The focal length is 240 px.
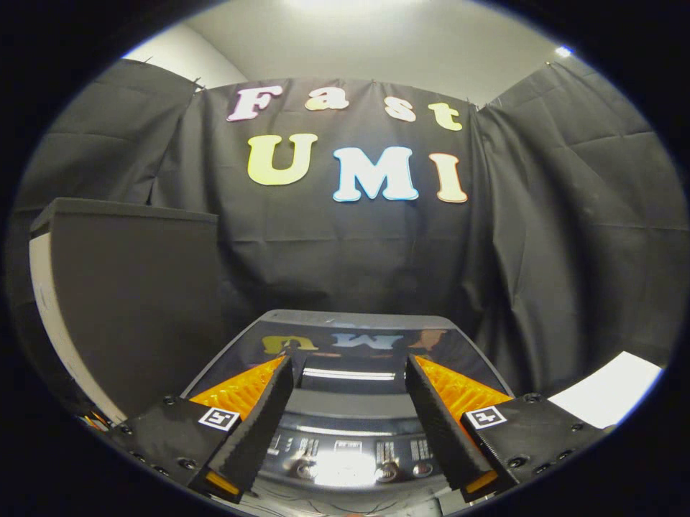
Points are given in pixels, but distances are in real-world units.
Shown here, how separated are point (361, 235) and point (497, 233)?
18.64 inches

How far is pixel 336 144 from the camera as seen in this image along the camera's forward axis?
756mm

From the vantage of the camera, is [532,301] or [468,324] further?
[468,324]

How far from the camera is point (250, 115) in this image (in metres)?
0.724

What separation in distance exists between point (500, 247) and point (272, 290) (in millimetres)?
778

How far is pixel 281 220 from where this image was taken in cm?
71.9

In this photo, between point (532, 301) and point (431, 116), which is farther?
point (431, 116)

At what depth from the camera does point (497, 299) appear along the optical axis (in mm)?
706

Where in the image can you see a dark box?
(124,301)

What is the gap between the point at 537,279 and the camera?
0.575 metres

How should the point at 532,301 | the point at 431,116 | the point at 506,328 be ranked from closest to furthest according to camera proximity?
the point at 532,301 < the point at 506,328 < the point at 431,116

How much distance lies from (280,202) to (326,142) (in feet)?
1.010

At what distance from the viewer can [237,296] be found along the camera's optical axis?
0.707 m

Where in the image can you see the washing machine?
(347, 431)

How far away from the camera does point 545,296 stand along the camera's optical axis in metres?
0.542

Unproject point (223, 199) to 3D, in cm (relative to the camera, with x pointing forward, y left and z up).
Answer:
(69.4, 40.6, 22.8)

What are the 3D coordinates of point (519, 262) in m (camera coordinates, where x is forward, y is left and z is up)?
(0.641, -0.590, -0.008)

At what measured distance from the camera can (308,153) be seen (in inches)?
29.22

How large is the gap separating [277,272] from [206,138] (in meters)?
0.674
